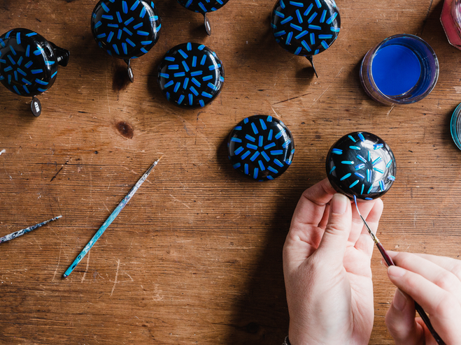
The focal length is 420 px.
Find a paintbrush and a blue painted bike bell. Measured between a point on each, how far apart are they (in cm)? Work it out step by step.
Paintbrush: at (110, 218), depth ≈ 38.2 cm
Blue painted bike bell: at (27, 63), depth ≈ 34.8 cm
Difference across the image ≈ 14.7 cm
Depth difference = 38.2 - 34.8 = 3.4 cm
Straight-line distance = sqrt(difference across the image^2 + depth difference^2) = sqrt(14.7^2 + 3.4^2) = 15.1 cm
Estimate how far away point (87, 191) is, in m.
0.39
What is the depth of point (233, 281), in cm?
38.4
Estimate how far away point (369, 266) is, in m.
0.38
